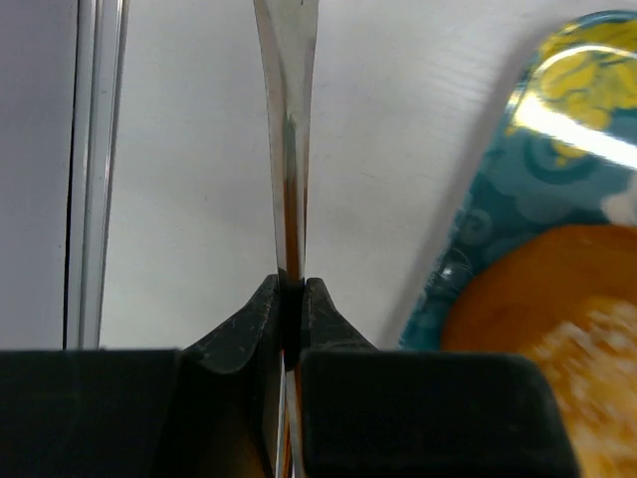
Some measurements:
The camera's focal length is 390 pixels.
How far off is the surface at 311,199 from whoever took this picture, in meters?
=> 0.180
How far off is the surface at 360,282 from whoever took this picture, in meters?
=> 0.189
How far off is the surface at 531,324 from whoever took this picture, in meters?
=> 0.109
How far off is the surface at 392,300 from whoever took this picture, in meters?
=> 0.188
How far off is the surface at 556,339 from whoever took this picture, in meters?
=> 0.098
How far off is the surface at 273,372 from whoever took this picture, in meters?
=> 0.089
